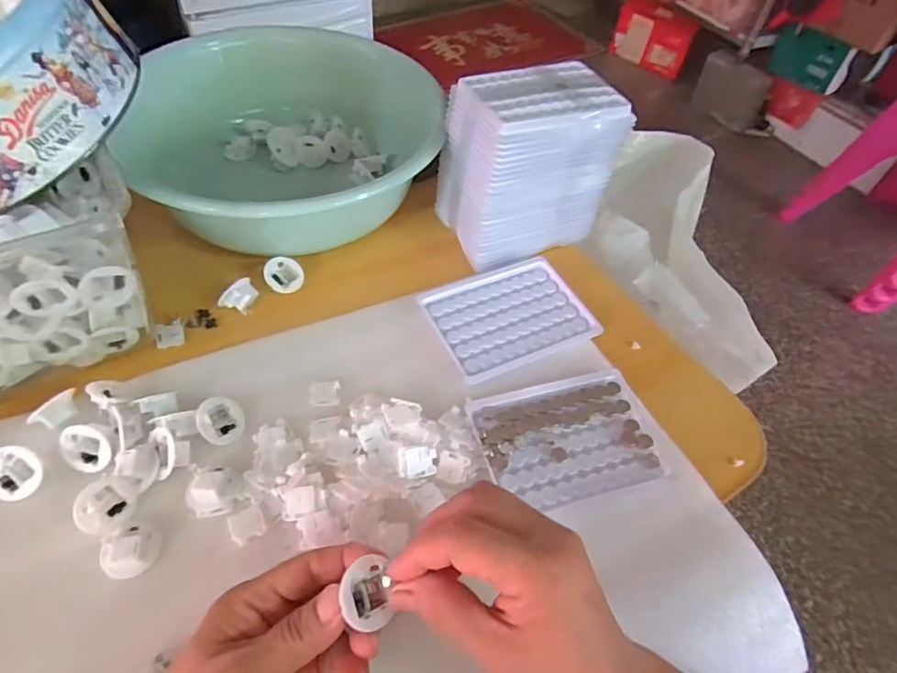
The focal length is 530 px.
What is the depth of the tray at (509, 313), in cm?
44.8
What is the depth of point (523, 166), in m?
0.44
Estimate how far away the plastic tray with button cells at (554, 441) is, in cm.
38.4
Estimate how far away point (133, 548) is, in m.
0.30
